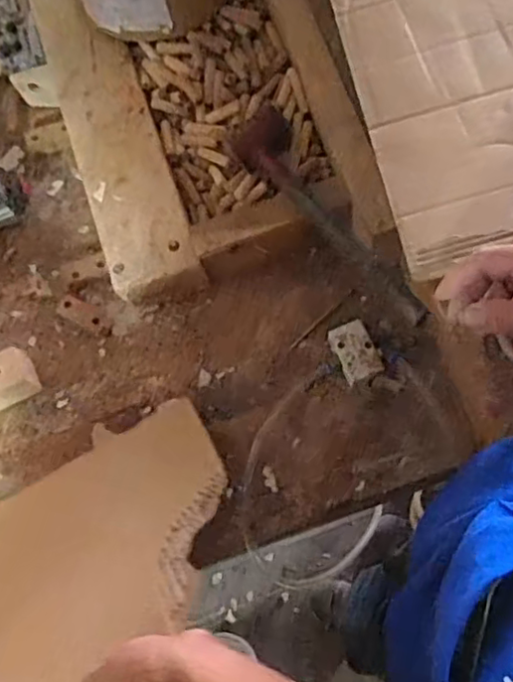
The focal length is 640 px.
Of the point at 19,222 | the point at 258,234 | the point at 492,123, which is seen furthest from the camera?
the point at 19,222

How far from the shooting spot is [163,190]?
2.521 ft

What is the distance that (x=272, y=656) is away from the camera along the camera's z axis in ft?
4.437

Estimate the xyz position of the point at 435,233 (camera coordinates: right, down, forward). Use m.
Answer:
(0.165, -0.096, 0.568)

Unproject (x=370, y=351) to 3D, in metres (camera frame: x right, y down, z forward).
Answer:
(0.132, 0.013, 0.709)

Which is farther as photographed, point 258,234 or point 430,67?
point 258,234

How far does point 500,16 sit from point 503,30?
0.048 feet

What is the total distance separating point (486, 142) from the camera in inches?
22.92

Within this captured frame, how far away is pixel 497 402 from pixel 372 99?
31.4 cm

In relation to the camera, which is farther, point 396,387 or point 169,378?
point 169,378

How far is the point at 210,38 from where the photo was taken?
2.681 ft

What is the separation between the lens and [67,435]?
75.7 centimetres

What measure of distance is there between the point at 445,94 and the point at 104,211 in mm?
397

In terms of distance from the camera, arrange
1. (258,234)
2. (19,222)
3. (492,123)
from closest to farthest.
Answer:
(492,123)
(258,234)
(19,222)

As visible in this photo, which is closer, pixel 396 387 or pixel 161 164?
pixel 396 387

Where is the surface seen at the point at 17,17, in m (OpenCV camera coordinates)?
(-0.293, -0.406, 0.875)

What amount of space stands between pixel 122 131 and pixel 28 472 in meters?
0.409

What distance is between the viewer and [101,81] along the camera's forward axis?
2.712 ft

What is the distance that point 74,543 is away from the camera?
0.698 meters

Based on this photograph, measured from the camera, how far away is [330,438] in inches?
28.87

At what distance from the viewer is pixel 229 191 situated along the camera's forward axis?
76.6 centimetres

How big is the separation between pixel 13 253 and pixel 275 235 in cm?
33.7

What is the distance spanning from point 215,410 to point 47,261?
28.8 cm
